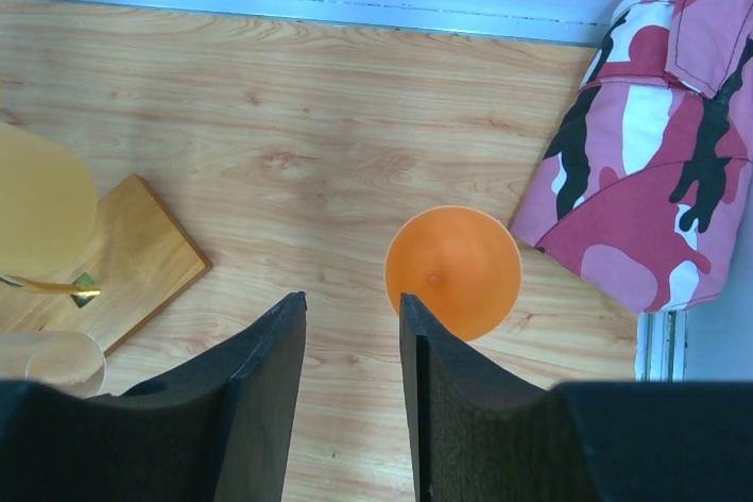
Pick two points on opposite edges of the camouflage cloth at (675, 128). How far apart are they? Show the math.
Real span ≈ 15.2 cm
Edge pixels: (583, 85), (751, 164)
Span in the image = √((751 − 583)² + (164 − 85)²) = 186 px
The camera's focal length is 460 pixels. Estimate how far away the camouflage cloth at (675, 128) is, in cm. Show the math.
Distance from the camera = focal length × real span / span in the image = 460 × 15.2 / 186 = 37.6 cm
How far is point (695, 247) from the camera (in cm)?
37.7
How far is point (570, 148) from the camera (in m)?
0.406
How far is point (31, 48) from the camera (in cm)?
48.3
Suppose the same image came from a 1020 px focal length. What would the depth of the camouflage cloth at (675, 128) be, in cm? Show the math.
Distance from the camera = focal length × real span / span in the image = 1020 × 15.2 / 186 = 83.4 cm
